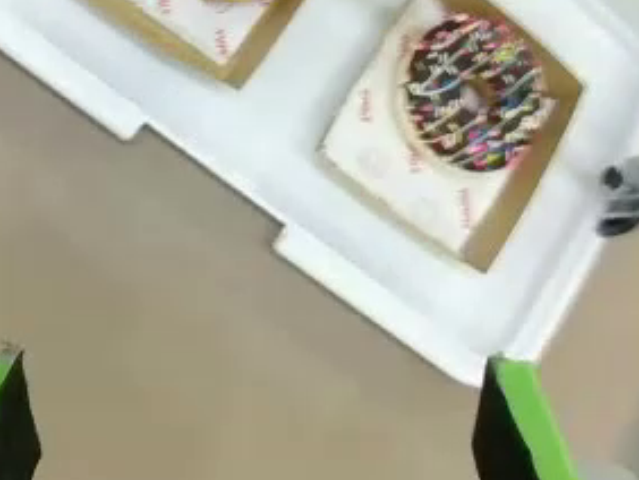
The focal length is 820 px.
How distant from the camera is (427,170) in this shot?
50.0 centimetres

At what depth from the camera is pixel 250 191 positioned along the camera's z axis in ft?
1.478

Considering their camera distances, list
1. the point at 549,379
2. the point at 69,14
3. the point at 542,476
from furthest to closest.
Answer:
the point at 549,379
the point at 69,14
the point at 542,476

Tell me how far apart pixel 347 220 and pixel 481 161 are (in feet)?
0.282

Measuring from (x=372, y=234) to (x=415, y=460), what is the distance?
0.148 m

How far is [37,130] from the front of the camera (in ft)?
1.429

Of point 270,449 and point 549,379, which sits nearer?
point 270,449

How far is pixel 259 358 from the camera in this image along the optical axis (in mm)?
477

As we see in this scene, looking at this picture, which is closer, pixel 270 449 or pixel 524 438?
pixel 524 438

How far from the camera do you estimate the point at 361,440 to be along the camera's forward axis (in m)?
0.498

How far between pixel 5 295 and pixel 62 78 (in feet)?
0.411

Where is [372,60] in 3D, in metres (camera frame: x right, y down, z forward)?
(0.033, -0.105, 0.476)

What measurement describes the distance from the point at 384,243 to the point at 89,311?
17.6cm

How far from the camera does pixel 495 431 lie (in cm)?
13.2

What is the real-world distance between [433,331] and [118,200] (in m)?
0.199

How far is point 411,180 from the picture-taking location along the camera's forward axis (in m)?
0.497

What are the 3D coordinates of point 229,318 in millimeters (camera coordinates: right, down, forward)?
(-51, 45, 472)

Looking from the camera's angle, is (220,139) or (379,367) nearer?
(220,139)

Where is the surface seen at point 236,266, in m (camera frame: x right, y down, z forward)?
(-0.047, 0.015, 0.472)

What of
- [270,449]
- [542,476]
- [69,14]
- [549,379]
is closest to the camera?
[542,476]

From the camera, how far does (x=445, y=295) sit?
19.75 inches

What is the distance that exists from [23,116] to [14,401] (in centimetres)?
33.9

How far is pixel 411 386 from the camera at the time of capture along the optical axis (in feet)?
1.665
